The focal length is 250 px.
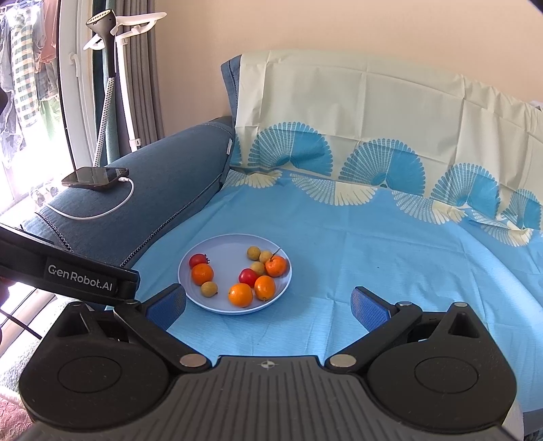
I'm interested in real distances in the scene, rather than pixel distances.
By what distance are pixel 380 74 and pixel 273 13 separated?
1.504 ft

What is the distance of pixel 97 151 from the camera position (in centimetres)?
72.2

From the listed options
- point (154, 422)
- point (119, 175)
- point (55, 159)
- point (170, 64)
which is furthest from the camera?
point (55, 159)

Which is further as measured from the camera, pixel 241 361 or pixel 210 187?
pixel 210 187

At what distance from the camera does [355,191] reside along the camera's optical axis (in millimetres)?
703

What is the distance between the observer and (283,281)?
425mm

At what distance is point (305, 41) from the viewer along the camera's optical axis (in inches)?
27.91

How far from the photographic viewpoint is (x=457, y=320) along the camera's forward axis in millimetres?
72

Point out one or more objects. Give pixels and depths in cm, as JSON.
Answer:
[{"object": "blue sofa armrest", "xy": [163, 176], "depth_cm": 51.8}, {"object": "garment steamer", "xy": [110, 55], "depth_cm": 59.4}, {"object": "patterned cloth", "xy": [390, 244], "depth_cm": 53.1}, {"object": "phone", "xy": [95, 177], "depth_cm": 40.5}, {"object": "pale blue plate", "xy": [221, 251], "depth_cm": 49.3}]

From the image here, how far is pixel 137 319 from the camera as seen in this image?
75 mm

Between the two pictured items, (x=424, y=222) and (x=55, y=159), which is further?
(x=55, y=159)

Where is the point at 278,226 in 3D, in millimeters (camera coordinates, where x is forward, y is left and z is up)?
(587, -22, 3)

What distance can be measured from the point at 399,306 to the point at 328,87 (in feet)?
2.401

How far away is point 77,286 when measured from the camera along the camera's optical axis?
3.73 inches

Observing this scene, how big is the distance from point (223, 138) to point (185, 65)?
1.610 feet

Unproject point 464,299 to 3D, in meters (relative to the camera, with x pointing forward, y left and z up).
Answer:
(0.376, -0.383, -0.140)

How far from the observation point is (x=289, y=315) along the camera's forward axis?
15.15 inches

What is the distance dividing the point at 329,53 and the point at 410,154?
39.1 cm
